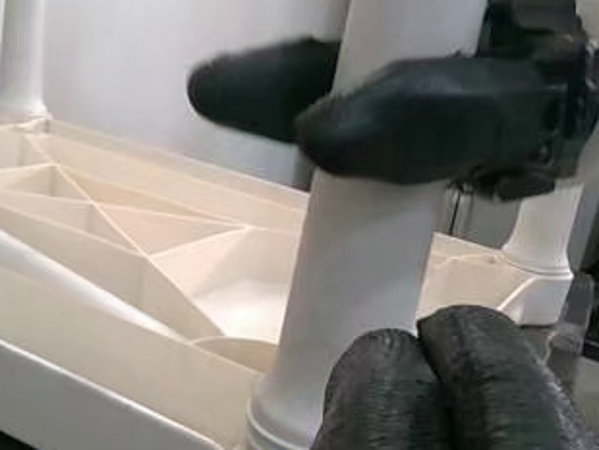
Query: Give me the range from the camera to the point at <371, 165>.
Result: 187 mm
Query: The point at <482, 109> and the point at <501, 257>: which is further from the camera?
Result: The point at <501, 257>
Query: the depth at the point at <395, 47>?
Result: 209 mm
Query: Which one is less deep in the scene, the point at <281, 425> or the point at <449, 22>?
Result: The point at <449, 22>
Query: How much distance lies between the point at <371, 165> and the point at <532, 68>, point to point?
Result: 60 mm
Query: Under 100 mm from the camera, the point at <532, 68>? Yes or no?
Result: No
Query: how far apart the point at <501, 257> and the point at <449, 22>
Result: 360 mm
